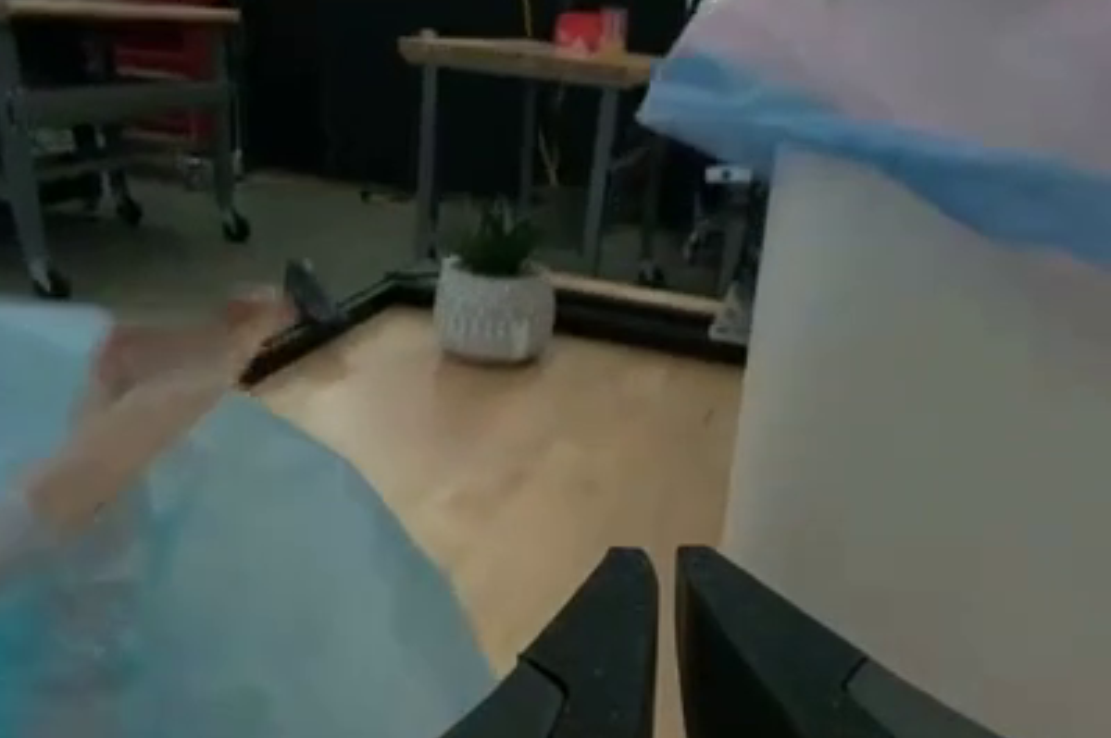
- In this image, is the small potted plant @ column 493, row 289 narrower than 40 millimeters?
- nope
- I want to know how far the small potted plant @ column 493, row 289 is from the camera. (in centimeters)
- 67.7 centimeters
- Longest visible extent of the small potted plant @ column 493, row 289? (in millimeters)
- 130 millimeters
